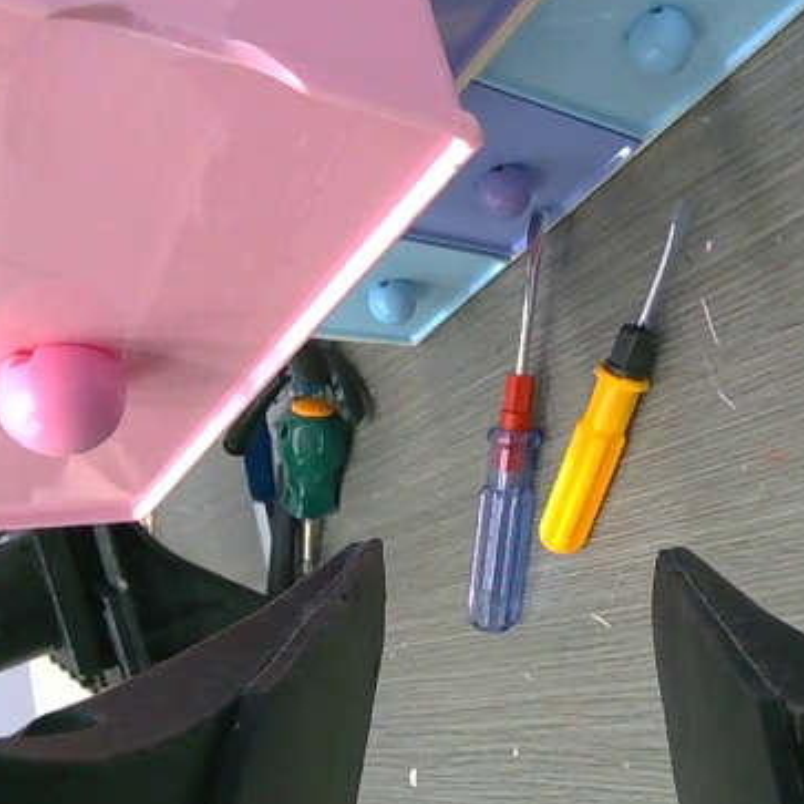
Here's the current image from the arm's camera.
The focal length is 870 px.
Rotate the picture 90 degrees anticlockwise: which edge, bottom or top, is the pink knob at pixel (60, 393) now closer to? bottom
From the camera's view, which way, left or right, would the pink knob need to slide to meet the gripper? right
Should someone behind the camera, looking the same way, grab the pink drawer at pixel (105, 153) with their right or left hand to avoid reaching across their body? left
